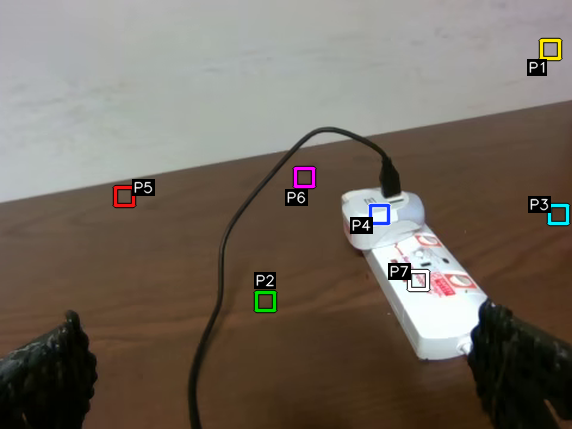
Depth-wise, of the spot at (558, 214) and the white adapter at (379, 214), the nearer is the white adapter at (379, 214).
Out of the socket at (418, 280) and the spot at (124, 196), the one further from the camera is the spot at (124, 196).
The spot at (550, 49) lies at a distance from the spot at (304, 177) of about 17 inches.
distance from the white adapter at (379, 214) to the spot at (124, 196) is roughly 15 inches
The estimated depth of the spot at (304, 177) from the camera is 21 inches.
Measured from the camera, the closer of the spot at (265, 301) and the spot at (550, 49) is the spot at (265, 301).
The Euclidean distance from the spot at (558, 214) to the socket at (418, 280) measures 8 inches.
